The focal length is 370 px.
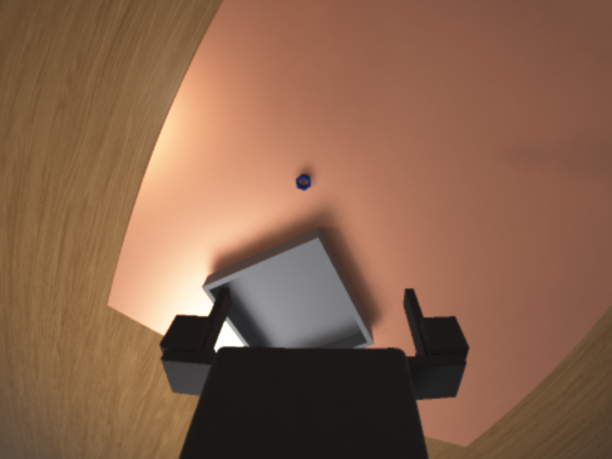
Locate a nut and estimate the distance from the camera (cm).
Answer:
[302, 177], 41.6 cm

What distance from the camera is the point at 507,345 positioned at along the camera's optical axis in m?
0.51

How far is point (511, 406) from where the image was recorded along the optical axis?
57.4 centimetres

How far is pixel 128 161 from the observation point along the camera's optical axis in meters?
1.14

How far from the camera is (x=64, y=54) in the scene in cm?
99.7

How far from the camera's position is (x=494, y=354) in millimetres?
520

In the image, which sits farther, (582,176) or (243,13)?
(582,176)

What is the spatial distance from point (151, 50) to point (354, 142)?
0.92 meters

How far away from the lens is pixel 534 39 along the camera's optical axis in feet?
1.11

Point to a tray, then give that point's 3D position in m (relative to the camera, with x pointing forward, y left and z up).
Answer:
[292, 297], at (0.487, 0.018, -0.090)

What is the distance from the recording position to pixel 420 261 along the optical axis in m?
0.46

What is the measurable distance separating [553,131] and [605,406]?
2272mm

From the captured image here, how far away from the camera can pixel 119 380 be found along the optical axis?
5.195ft

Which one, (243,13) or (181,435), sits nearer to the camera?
(243,13)

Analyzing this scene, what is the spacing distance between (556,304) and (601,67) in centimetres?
35.2

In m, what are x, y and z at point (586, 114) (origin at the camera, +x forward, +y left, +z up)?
(0.365, -0.352, 0.149)

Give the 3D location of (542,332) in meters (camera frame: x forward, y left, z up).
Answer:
(0.501, -0.378, -0.165)

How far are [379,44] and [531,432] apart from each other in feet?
7.27
